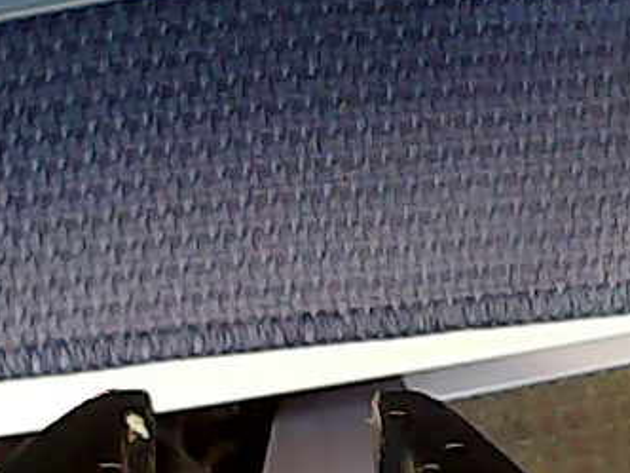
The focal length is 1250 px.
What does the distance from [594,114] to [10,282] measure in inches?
5.34

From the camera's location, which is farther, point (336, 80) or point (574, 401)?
point (574, 401)

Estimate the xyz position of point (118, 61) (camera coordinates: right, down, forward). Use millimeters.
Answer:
(-43, -38, 271)

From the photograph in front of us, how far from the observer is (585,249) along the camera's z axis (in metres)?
0.280

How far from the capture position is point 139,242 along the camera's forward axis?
0.277m

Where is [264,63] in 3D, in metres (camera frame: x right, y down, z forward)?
(-0.011, -0.038, 0.272)

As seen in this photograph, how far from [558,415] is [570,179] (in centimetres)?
60.9

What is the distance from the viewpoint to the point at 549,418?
2.826ft

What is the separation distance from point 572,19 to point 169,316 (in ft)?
0.363

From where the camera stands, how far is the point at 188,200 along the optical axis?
27.6 centimetres

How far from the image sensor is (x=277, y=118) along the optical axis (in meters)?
0.273

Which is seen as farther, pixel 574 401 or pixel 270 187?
pixel 574 401

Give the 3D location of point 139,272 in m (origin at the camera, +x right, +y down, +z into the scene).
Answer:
(-0.039, 0.008, 0.278)

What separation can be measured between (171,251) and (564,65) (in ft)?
0.315

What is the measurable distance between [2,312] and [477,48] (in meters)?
0.121

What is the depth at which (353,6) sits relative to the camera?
27.0cm

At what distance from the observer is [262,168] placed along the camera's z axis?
27.5 centimetres

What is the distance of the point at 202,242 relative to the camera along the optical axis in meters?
0.277

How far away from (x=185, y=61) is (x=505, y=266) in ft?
0.278

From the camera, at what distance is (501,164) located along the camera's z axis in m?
0.276
